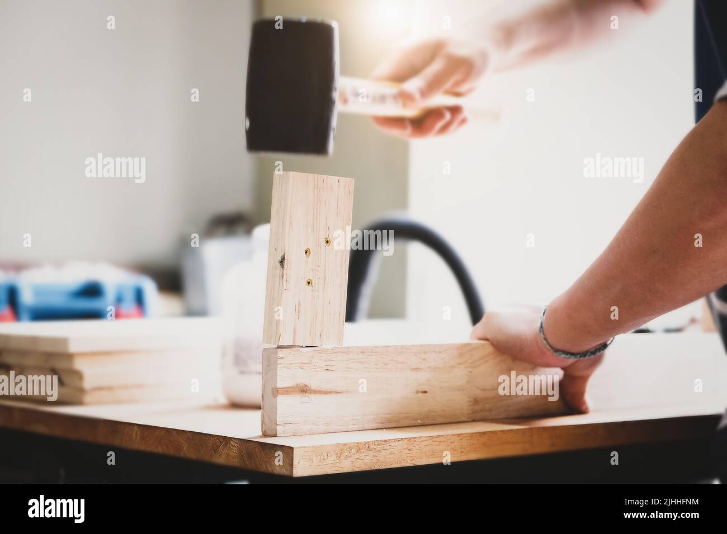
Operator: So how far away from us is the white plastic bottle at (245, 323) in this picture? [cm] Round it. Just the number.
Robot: 134
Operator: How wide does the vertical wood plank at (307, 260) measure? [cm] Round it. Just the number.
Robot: 7
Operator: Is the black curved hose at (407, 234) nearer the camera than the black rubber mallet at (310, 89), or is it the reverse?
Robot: black rubber mallet
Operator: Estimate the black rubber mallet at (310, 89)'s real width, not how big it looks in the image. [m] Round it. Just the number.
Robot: 0.14
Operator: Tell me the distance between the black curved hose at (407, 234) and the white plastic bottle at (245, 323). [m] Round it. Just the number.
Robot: 0.36
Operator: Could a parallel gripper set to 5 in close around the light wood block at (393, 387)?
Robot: yes
